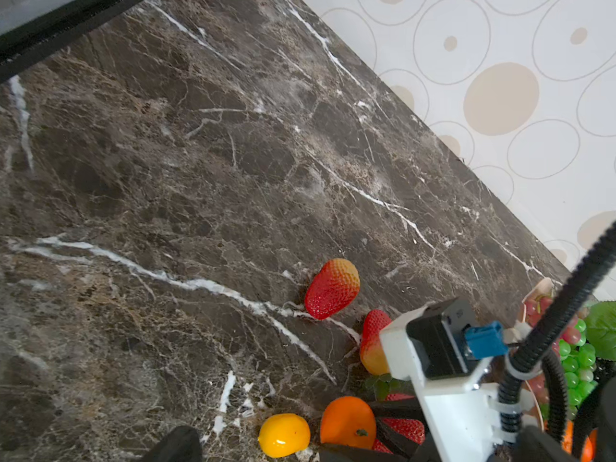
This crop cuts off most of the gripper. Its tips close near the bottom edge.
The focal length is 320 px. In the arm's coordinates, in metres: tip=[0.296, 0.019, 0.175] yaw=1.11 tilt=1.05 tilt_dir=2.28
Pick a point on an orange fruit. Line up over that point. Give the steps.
Orange fruit: pixel (348, 422)
Going straight down, the gripper lands at: (213, 439)
Offset right in the picture ≈ 0.085 m
Offset up in the picture ≈ 0.010 m
Picture right, in the arm's axes = (cos(yaw), sin(yaw)) = (cos(1.11), sin(1.11)) = (0.445, 0.896)
Picture up, in the arm's axes = (-sin(yaw), cos(yaw)) = (-0.896, 0.445)
Move = offset right × picture right + offset up × picture up = 0.085 × (0.445, 0.896) + 0.010 × (-0.896, 0.445) = (0.029, 0.081) m
Goal = tip + move = (0.296, 0.019) + (0.029, 0.081) = (0.325, 0.100) m
Distance to move = √(0.029² + 0.081²) = 0.086 m
Lined up before moving (within 0.02 m)? 0.086 ≥ 0.02, so no
